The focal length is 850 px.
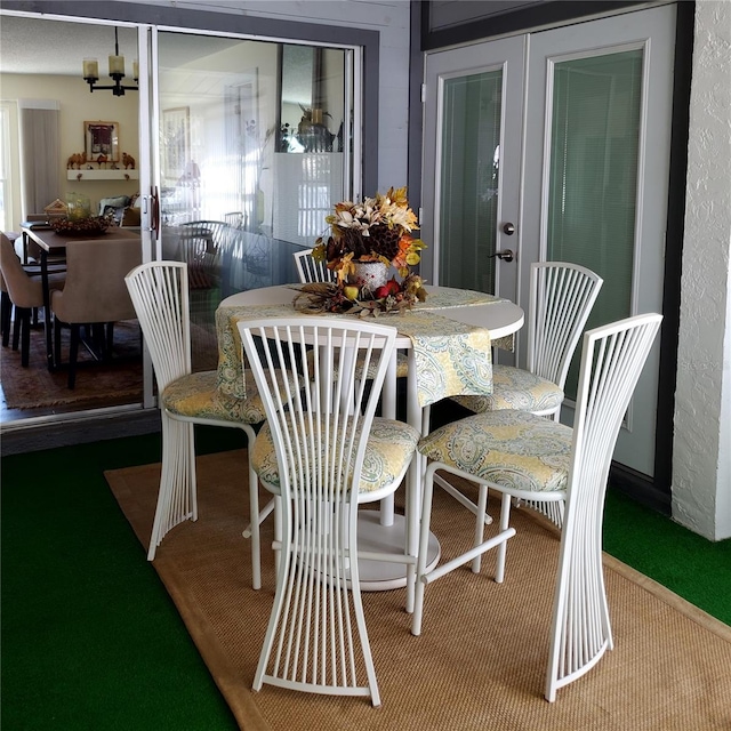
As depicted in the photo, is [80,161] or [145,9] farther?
[80,161]

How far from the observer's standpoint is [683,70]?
315cm

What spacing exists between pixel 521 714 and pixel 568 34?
9.23 ft

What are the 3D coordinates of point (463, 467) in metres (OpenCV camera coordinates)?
(0.27, 0.28, 2.34)

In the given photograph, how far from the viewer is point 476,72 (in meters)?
4.26

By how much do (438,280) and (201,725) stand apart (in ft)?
10.00

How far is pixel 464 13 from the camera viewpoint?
4270 mm

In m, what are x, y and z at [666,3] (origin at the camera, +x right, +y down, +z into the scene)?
(1.13, -1.35, 3.20)

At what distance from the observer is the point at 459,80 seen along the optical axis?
4.42m

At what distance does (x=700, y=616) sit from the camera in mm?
2629

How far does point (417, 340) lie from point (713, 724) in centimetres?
124

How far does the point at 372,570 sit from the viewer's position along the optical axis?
113 inches

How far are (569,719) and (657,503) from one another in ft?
4.93

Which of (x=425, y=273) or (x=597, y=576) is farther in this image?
(x=425, y=273)

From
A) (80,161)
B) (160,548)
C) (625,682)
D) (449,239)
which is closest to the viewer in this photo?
(625,682)

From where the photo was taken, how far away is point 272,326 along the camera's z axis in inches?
80.6

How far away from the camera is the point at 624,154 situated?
3.52 metres

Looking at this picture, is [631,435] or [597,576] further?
[631,435]

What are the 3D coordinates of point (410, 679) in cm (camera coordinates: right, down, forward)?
(12, 85, 231)

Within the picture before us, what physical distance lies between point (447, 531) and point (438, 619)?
65 cm

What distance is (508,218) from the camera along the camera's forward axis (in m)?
4.15

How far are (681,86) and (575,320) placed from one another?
96cm

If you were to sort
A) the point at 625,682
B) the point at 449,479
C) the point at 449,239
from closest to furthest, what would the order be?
the point at 625,682
the point at 449,479
the point at 449,239
